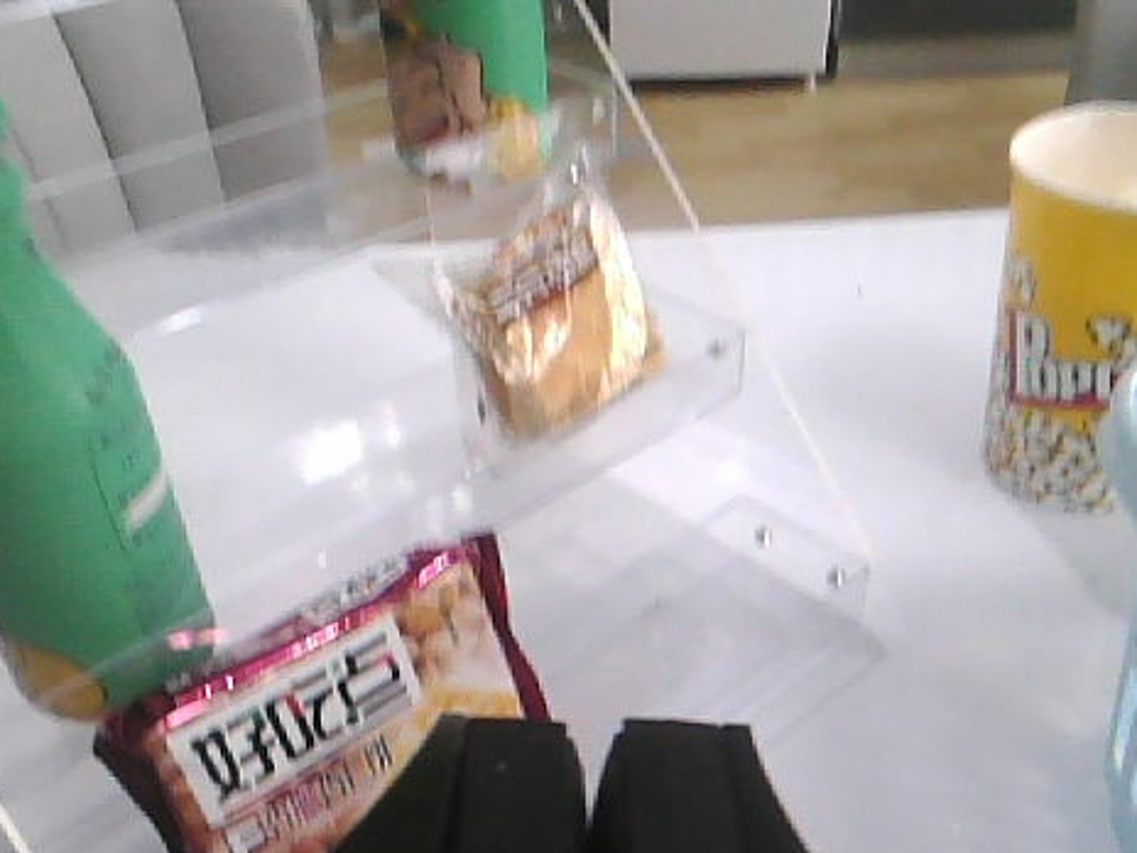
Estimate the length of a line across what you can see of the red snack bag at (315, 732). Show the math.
Physical span ~ 13.2 cm
Endpoints: (159, 830), (505, 615)
Span in the image = sqrt((505 - 159)**2 + (830 - 615)**2) = 407 px
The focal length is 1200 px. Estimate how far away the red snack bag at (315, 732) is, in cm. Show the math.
Depth = focal length * physical span / span in the image = 1200 * 13.2 / 407 = 38.9 cm
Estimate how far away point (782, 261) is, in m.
0.838
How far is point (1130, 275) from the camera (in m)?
0.515
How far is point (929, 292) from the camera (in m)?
0.796
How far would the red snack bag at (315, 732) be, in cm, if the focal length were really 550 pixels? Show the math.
Depth = focal length * physical span / span in the image = 550 * 13.2 / 407 = 17.8 cm
